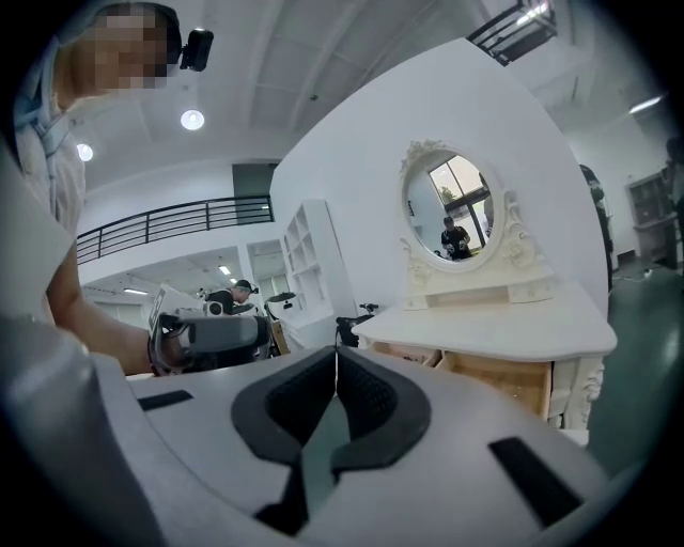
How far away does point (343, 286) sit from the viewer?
5.137ft

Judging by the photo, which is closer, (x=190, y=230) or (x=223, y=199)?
(x=190, y=230)

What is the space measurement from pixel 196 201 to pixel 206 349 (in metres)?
4.733

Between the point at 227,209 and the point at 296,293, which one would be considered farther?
the point at 227,209

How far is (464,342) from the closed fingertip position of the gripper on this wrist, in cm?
48.3

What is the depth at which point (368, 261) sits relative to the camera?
4.230 ft

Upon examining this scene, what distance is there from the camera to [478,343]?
0.340 m

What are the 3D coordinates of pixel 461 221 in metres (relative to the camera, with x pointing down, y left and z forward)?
(-0.230, -0.595, 0.664)

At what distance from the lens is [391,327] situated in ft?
2.355

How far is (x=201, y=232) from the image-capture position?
9.545 ft

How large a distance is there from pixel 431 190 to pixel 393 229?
13.15 inches

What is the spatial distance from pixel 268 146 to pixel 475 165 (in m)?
5.066

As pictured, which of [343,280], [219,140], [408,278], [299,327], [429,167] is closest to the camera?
[429,167]

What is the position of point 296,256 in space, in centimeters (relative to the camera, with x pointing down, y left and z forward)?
(-15.4, 56.6, 207.7)

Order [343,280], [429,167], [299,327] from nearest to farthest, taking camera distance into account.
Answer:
[429,167], [299,327], [343,280]

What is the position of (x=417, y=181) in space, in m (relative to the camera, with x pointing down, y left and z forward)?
(-0.491, -0.436, 0.788)

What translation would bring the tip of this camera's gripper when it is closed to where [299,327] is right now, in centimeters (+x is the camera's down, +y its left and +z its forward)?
(44.4, 32.9, 118.8)

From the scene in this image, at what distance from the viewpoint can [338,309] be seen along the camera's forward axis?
1.503 meters

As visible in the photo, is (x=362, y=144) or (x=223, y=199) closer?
(x=362, y=144)

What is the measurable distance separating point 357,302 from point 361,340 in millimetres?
708

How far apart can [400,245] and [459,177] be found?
509mm

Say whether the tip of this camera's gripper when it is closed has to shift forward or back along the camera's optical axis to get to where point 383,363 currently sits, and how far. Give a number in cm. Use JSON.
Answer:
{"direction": "back", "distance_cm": 2.6}

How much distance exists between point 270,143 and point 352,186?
432.3cm

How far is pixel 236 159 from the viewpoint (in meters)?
3.362

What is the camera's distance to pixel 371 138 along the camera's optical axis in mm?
939

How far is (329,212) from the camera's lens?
1626 millimetres

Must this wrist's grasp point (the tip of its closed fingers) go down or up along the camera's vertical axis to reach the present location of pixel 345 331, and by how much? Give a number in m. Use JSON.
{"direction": "down", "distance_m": 0.410}
